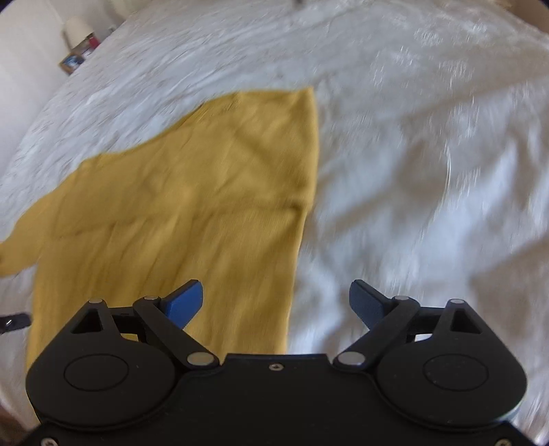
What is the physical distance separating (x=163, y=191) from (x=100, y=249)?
9.8 centimetres

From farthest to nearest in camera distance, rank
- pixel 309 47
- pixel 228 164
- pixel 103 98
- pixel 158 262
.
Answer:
pixel 103 98
pixel 309 47
pixel 228 164
pixel 158 262

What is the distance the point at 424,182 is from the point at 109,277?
0.958 feet

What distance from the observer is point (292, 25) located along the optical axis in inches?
14.05

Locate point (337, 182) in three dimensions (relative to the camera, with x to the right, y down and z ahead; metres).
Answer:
(0.048, -0.035, 0.198)

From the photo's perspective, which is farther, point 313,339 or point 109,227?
point 109,227

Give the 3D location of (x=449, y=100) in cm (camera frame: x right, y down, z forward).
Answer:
(17.1, -12.4, 18.9)

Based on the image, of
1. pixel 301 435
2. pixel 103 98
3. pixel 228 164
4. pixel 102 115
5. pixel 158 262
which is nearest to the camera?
pixel 301 435

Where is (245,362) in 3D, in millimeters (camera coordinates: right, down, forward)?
(-8, 34, 56)

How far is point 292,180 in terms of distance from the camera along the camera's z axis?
0.676 feet

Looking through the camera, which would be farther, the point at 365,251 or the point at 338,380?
the point at 365,251

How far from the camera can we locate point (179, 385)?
46mm

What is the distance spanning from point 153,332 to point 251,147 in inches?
7.79

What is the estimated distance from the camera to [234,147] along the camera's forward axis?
23.8cm

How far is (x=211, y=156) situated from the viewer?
9.45 inches

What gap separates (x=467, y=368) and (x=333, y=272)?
0.415 ft

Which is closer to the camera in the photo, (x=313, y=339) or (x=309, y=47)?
(x=313, y=339)

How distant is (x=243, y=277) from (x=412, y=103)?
8.82 inches

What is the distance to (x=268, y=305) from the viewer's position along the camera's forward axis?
16.2 centimetres

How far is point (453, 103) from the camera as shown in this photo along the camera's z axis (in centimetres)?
18.4

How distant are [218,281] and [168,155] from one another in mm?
165

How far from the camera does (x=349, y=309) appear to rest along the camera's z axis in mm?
155

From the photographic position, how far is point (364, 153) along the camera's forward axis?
20.2 cm
